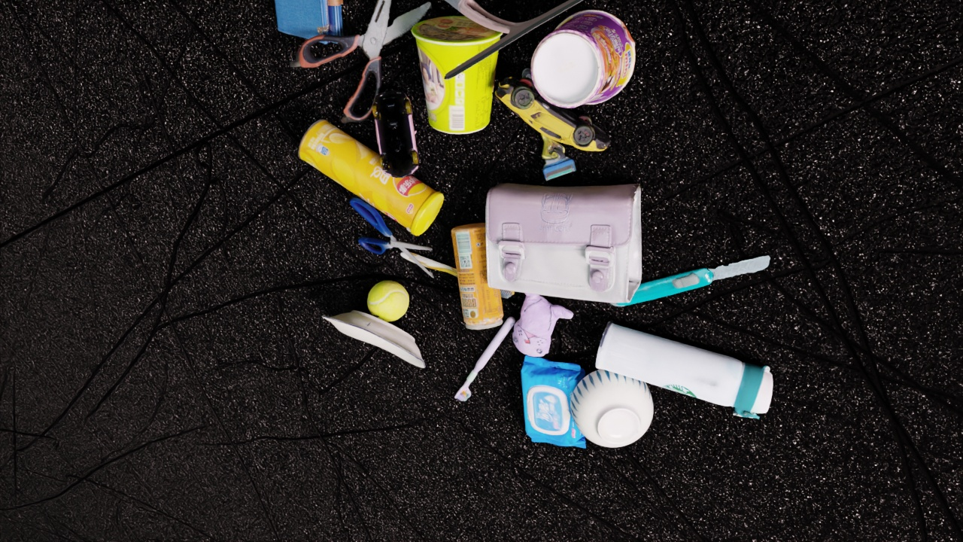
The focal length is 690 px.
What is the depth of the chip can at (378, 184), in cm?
100.0
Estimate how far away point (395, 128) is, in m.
0.941
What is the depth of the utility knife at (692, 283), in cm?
90.0
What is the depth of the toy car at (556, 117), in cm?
83.8
